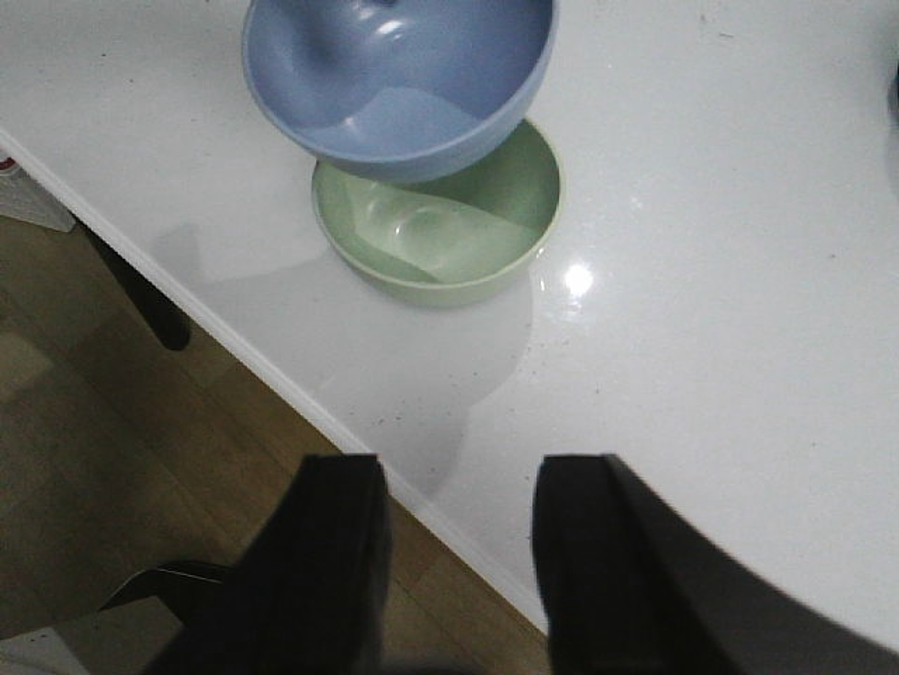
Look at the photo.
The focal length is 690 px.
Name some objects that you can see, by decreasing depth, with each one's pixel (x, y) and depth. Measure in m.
- green bowl: [461, 238]; 0.410 m
- blue bowl: [385, 90]; 0.363 m

